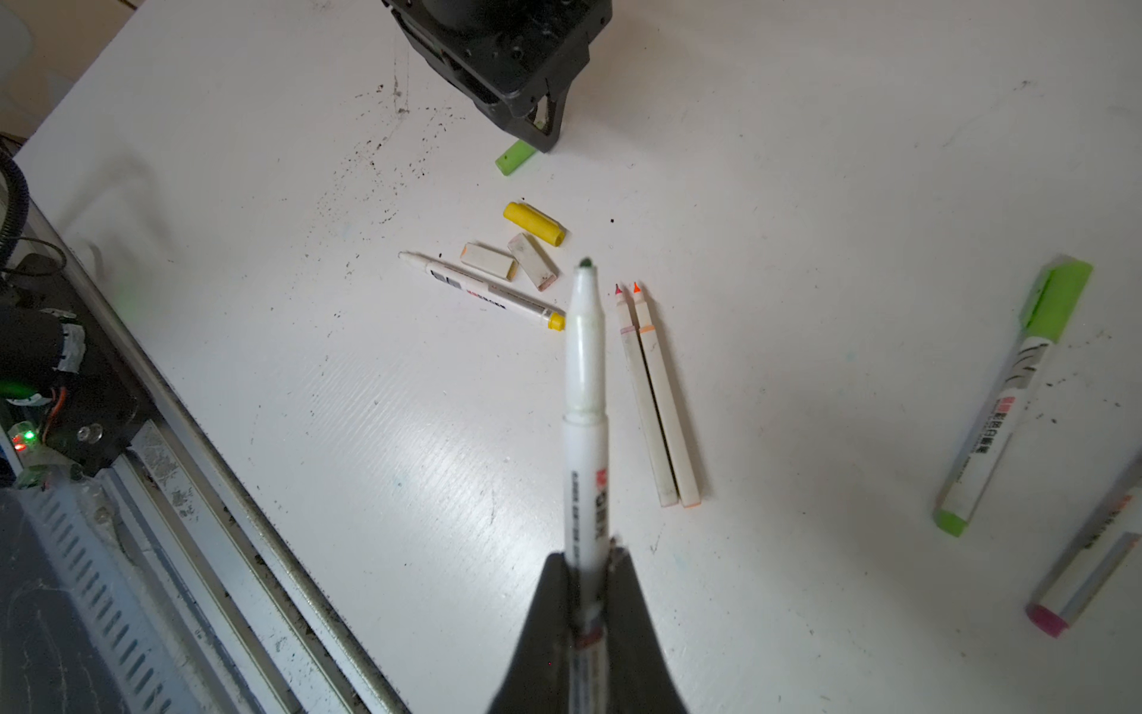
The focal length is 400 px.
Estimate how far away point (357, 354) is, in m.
0.276
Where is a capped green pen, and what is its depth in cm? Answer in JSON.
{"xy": [1013, 396], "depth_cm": 19.3}
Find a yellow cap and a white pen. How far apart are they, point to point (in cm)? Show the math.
Yellow cap: at (534, 224), depth: about 26.0 cm
White pen: at (583, 402), depth: about 7.8 cm
Gap in the image plane: about 9.1 cm
Depth gap = 26.0 - 7.8 = 18.2 cm
Straight-line distance = sqrt(gap in the image plane^2 + depth gap^2) = sqrt(9.1^2 + 18.2^2) = 20.3 cm
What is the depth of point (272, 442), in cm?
27.5
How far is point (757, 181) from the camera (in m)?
0.246
